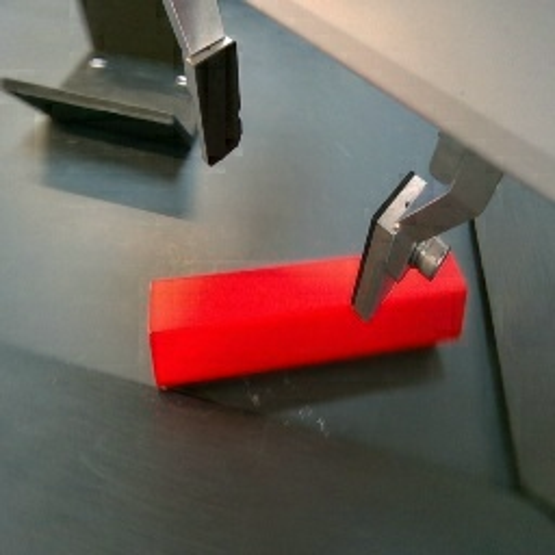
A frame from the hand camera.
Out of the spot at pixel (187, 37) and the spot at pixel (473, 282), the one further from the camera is the spot at pixel (473, 282).
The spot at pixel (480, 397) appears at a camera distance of 17.7 cm.
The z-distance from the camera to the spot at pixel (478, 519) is 12.9 cm.
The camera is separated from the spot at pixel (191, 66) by 14.1 cm.
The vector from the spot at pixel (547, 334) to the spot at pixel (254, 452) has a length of 15.1 cm.
